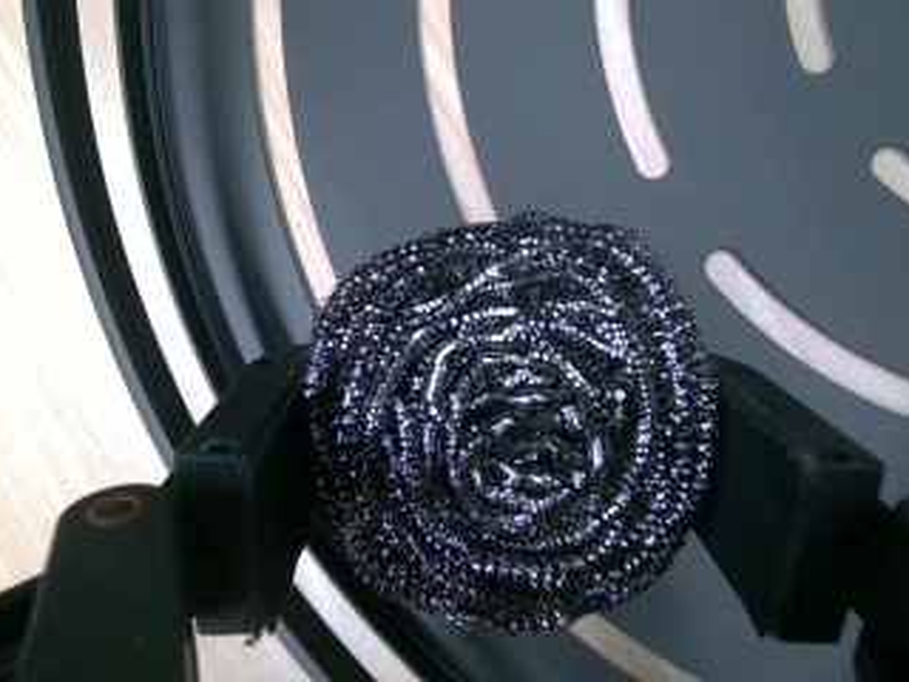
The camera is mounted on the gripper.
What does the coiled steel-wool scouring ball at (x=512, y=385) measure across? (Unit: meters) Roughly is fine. The coiled steel-wool scouring ball at (x=512, y=385): about 0.05 m.
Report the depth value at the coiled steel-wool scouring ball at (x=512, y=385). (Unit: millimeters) It's roughly 65 mm from the lens.
